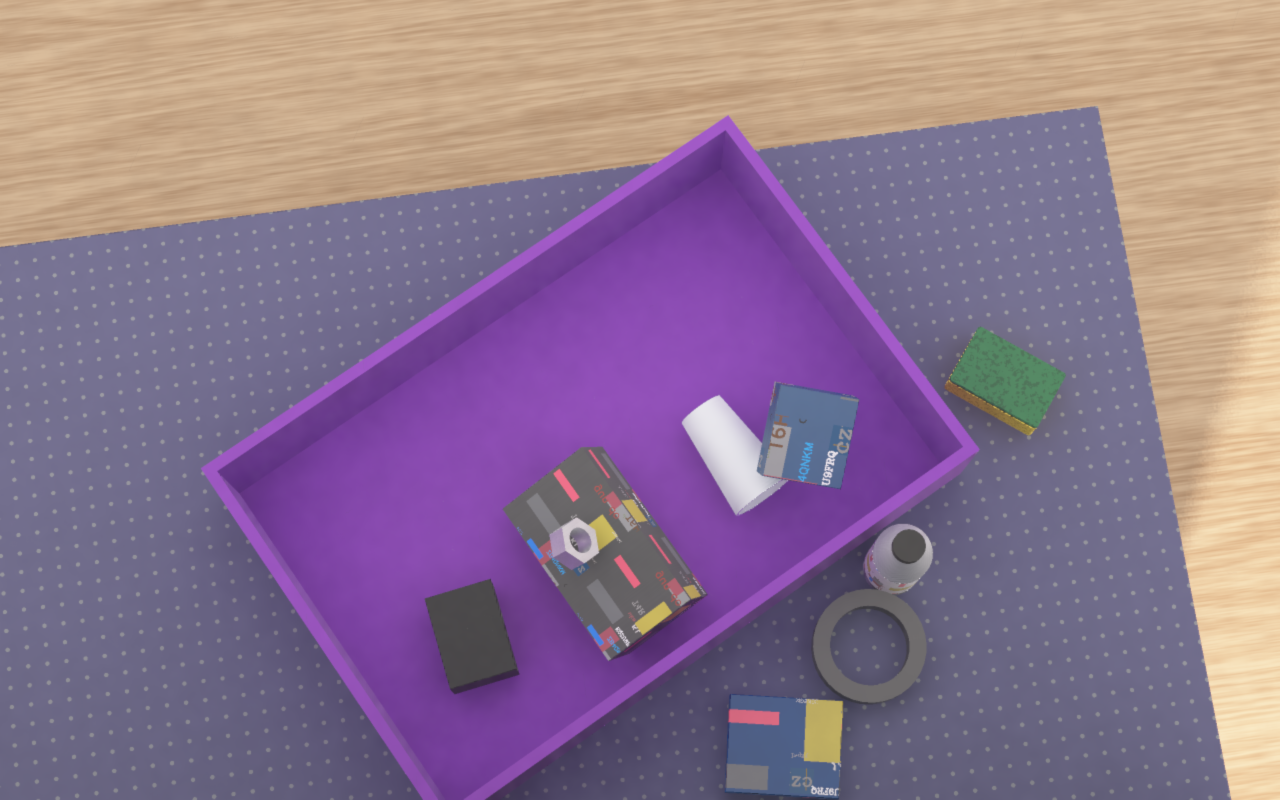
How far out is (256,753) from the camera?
206.6cm

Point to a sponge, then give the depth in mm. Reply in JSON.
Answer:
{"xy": [1005, 381], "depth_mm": 2107}

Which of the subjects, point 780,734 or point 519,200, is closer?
point 780,734

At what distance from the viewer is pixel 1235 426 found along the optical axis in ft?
9.662

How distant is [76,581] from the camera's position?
6.894 ft

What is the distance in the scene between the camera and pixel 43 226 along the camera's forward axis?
118.11 inches

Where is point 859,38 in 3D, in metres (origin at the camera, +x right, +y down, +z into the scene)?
(0.310, -0.511, 3.065)

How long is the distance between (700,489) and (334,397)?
0.367 m

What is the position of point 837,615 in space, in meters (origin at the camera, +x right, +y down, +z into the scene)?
(0.189, 0.206, 2.073)

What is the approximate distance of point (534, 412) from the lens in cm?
213.7

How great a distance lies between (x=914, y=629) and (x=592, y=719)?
333 mm

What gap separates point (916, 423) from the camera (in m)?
2.114

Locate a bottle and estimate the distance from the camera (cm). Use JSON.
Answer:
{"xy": [898, 559], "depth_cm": 197.2}

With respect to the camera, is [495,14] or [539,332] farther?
[495,14]

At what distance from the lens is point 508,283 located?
206.9 cm

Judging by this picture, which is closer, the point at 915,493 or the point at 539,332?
the point at 915,493

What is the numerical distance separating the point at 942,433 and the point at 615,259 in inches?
14.78

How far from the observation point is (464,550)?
6.911 feet

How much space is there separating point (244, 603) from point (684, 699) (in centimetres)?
43.5
